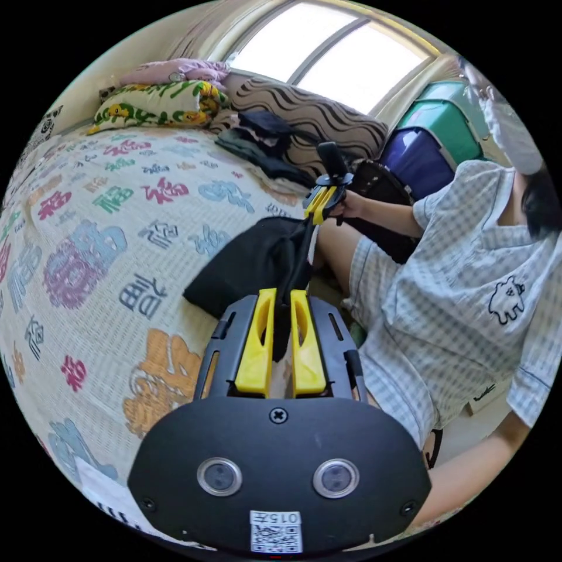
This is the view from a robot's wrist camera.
Q: Compute the depth of the spot at (x=388, y=211) in camera coordinates. [centimetres] Number only.
A: 36.6
Q: How far off is the spot at (x=388, y=211) from the spot at (x=380, y=387) in centimetres? Number only.
A: 42.6
Q: How much distance separates the camera from the spot at (x=380, y=387) in centimetres? Number only.
A: 24.8
